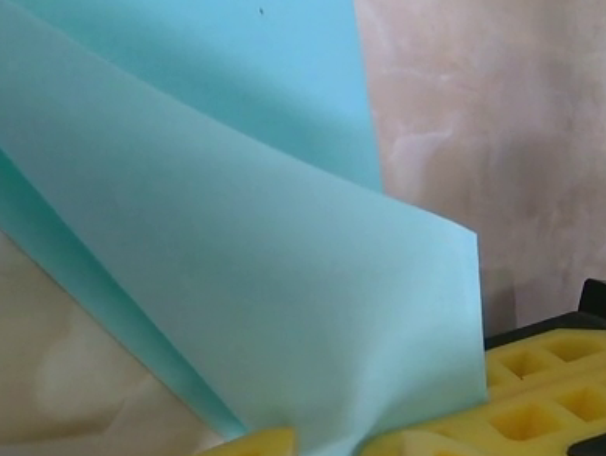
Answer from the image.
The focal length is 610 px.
<question>Which one is farther, camera-wise: point x=78, y=72 or point x=599, y=273?</question>
<answer>Point x=599, y=273.</answer>
<question>Let me know how far beyond point x=218, y=326 point x=508, y=282 sits along the viewing direction.</question>
<answer>7 centimeters.</answer>
<question>From this vantage point, how far off is point x=67, y=382?</question>
<answer>8 centimeters.</answer>
<question>How far into the scene is point x=260, y=42, counting from the camera?</question>
<answer>10 centimeters.</answer>
<question>Report the depth value at point x=524, y=173.</question>
<answer>16 centimeters.</answer>
